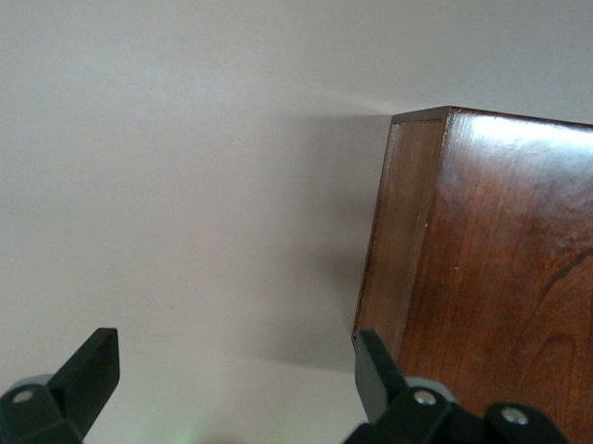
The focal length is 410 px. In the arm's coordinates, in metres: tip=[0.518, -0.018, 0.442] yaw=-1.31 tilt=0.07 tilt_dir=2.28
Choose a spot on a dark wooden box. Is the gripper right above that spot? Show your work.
Dark wooden box: at (478, 287)
Spot straight below the gripper: (275, 204)
Offset right in the image ≈ 0.206 m
Offset up in the image ≈ -0.056 m
Image right, in the arm's axes = (cos(yaw), sin(yaw)) = (cos(-1.31), sin(-1.31)) = (0.258, -0.966)
Image up, in the arm's axes = (-sin(yaw), cos(yaw)) = (0.966, 0.258)
Move = offset right · image right + offset up · image up = 0.206 · (0.258, -0.966) + (-0.056) · (0.966, 0.258) = (-0.001, -0.213) m
Target = tip + move = (0.518, -0.018) + (-0.001, -0.213) = (0.517, -0.231) m
Distance to move = √((-0.001)² + (-0.213)²) = 0.213 m
Lined up (within 0.02 m)? 0.213 ≥ 0.02, so no
